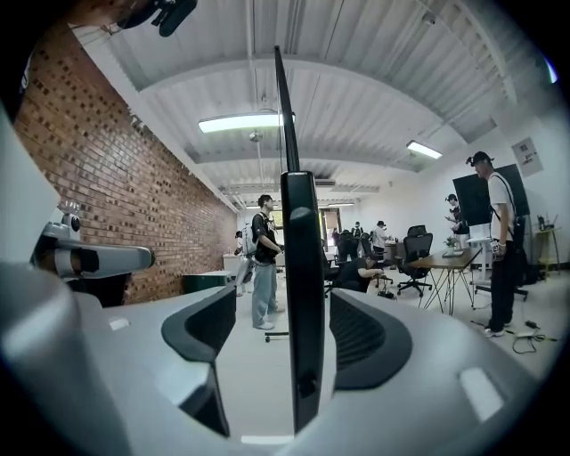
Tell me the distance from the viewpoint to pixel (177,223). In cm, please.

About 151.8 cm from the camera.

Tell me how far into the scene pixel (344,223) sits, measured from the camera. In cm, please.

370.1 cm.

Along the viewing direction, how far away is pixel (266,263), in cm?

138.8 cm or so.

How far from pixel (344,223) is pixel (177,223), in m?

Straight line: 3.834 m.

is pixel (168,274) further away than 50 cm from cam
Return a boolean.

True

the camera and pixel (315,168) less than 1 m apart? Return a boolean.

False

